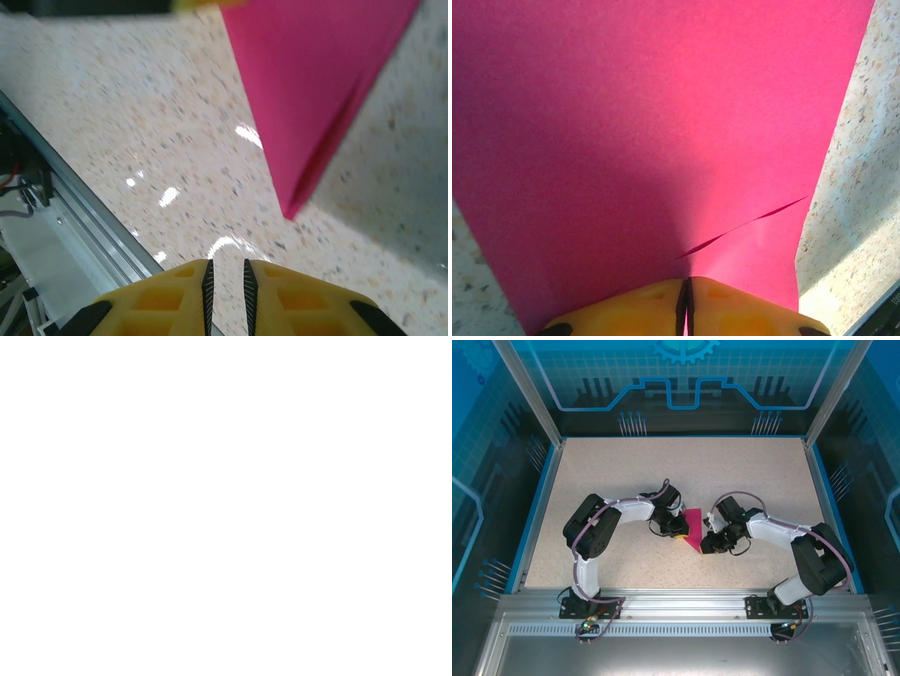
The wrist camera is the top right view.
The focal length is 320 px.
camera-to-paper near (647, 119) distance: 60 mm.
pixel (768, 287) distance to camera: 127 mm.
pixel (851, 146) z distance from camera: 119 mm.
